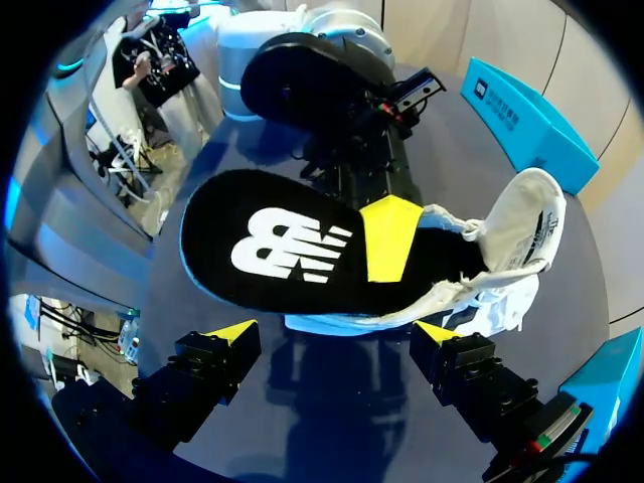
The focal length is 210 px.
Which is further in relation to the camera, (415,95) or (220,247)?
(415,95)

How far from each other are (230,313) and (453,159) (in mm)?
395

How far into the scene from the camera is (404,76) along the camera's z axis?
0.466 m

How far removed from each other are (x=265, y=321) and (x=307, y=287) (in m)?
0.146

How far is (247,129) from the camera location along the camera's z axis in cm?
34.7

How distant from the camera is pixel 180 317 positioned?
201mm

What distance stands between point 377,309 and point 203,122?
1649 millimetres

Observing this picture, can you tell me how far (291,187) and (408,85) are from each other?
0.292 feet

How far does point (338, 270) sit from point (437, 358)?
2.37 inches

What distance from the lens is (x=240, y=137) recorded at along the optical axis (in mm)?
336

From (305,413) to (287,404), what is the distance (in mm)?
20

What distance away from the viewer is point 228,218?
0.070 meters

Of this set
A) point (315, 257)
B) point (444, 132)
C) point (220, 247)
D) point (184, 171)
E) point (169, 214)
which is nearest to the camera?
point (220, 247)

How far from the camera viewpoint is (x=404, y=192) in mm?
100

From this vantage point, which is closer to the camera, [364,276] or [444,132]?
[364,276]

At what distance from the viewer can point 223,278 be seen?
66 mm

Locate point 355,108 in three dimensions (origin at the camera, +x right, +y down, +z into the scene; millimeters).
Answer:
(12, -85, 109)

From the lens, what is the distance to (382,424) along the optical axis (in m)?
0.153

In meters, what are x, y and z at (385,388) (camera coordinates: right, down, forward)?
(0.049, 0.139, 0.170)

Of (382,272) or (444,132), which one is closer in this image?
(382,272)

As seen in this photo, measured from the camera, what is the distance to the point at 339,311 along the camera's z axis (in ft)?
0.304

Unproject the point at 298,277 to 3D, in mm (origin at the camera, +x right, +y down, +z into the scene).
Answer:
(-15, 12, 83)

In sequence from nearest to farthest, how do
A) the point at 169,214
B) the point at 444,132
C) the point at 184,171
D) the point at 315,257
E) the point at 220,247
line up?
the point at 220,247
the point at 315,257
the point at 169,214
the point at 444,132
the point at 184,171
